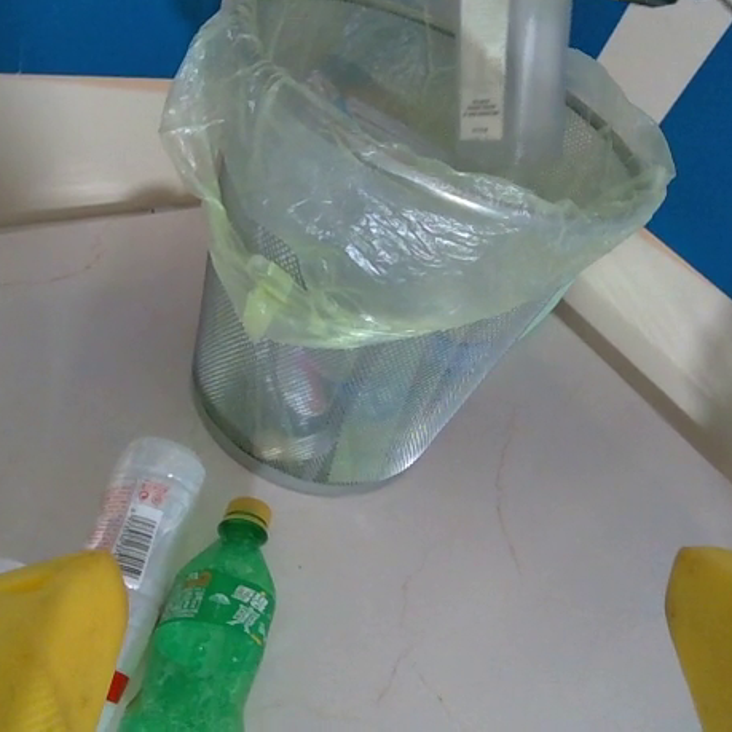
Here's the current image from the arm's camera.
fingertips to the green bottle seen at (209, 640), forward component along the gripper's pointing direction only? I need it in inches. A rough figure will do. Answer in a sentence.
For the fingertips to be even with the green bottle seen at (209, 640), the arm must advance 6 in.

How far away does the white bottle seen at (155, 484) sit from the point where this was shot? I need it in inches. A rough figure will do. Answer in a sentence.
The white bottle seen at (155, 484) has a depth from the camera of 15 in.

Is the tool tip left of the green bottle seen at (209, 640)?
nope

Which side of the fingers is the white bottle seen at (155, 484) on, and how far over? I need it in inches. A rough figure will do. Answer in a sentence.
Lining my fingers up with the white bottle seen at (155, 484) takes a sideways move of 5 in left.

